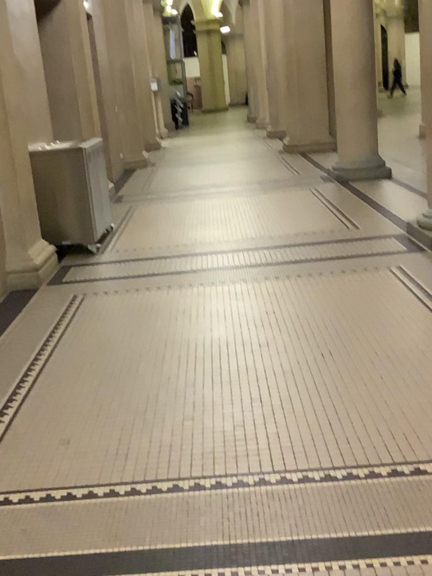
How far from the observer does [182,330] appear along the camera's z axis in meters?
4.28

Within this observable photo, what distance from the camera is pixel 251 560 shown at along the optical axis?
89.8 inches

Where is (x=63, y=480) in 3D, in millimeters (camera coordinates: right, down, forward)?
(-575, 723, 2798)

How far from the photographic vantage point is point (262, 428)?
121 inches

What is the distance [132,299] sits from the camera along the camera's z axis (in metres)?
4.95

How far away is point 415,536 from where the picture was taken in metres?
2.33

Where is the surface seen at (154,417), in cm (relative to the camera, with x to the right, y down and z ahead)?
(-27, 56, 323)

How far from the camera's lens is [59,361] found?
3988mm

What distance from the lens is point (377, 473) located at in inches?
105

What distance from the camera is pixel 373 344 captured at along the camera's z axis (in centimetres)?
384

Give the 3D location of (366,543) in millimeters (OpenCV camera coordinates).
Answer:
(454, 771, 2315)

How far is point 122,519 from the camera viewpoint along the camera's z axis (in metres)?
2.54
